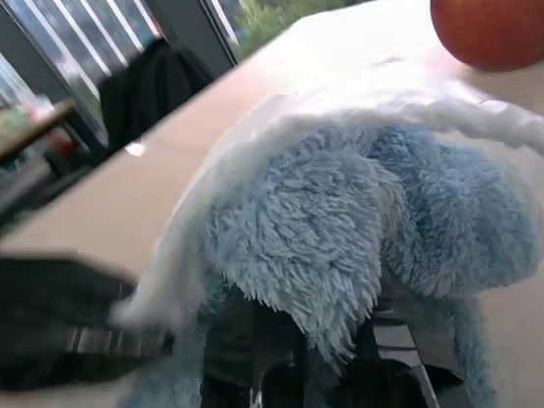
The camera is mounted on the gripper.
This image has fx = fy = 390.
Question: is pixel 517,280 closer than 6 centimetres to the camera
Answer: no

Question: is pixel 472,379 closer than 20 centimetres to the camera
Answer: yes

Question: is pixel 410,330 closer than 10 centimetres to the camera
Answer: yes

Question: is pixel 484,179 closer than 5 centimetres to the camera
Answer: no

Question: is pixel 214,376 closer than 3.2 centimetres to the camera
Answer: no

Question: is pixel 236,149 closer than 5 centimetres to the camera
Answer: no

